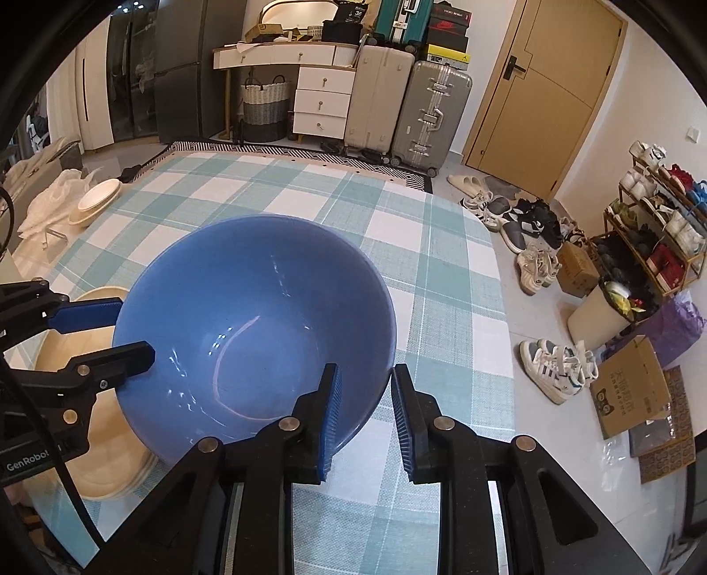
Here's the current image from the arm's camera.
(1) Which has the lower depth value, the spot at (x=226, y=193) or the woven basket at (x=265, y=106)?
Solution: The spot at (x=226, y=193).
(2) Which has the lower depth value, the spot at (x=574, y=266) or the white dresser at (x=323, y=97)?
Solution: The spot at (x=574, y=266).
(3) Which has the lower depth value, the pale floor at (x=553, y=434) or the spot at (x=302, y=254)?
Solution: The spot at (x=302, y=254).
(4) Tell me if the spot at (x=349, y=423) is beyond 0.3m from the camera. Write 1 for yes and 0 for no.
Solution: 0
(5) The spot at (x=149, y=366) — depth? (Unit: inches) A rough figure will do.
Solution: 5in.
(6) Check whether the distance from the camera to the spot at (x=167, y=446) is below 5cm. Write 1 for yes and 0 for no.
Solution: 0
